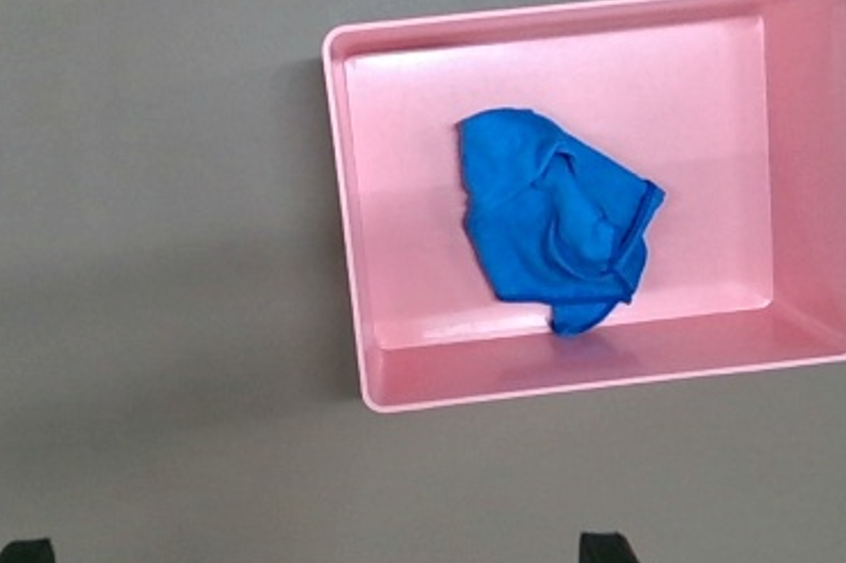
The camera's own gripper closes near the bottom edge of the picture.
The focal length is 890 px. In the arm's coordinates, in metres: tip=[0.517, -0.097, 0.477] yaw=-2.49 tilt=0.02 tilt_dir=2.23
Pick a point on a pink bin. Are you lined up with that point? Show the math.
Pink bin: pixel (352, 231)
Going straight down, the gripper lands at: (354, 234)
Gap right in the image: about -0.002 m
Gap up in the image: about 0.001 m
Image right, in the arm's axes = (cos(yaw), sin(yaw)) = (cos(-2.49), sin(-2.49)) = (-0.795, -0.606)
Image up, in the arm's axes = (-sin(yaw), cos(yaw)) = (0.606, -0.795)
Move = gap right * image right + gap up * image up = -0.002 * (-0.795, -0.606) + 0.001 * (0.606, -0.795) = (0.002, 0.000) m
Target = tip + move = (0.517, -0.097) + (0.002, 0.000) = (0.519, -0.097) m
Distance to move = sqrt(0.002^2 + 0.000^2) = 0.002 m
Lined up (within 0.02 m)? 0.002 < 0.02, so yes
